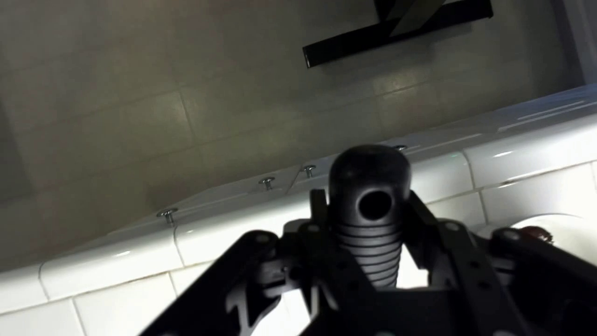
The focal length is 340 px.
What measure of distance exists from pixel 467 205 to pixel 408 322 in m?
0.299

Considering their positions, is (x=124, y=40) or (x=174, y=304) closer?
(x=174, y=304)

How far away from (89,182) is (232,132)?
610mm

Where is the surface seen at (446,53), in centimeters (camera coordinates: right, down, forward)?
(53.6, -42.6, 125.7)

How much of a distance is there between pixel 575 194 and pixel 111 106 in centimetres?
142.2

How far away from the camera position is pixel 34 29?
1.299 metres

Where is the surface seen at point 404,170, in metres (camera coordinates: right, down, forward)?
(0.045, 0.000, 0.148)

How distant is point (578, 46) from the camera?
1154mm

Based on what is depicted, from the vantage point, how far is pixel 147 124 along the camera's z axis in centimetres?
132.0

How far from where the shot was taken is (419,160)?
357 millimetres

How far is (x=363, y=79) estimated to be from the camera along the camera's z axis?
127.2 cm

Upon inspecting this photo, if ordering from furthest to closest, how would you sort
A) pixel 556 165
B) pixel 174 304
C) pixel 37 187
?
pixel 37 187 > pixel 556 165 > pixel 174 304

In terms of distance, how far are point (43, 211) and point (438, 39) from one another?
167.3cm

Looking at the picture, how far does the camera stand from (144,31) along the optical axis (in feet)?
4.196

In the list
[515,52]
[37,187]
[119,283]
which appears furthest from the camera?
[37,187]

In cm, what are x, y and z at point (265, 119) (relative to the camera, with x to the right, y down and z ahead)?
(-13.1, -19.2, 129.8)

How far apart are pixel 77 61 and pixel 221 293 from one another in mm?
1529

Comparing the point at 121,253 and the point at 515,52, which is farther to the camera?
the point at 515,52

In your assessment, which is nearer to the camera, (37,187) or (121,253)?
(121,253)

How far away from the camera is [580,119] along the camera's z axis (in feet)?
1.118

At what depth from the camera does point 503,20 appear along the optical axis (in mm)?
1238

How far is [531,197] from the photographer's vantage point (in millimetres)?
343

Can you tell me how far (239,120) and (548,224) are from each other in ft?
3.612
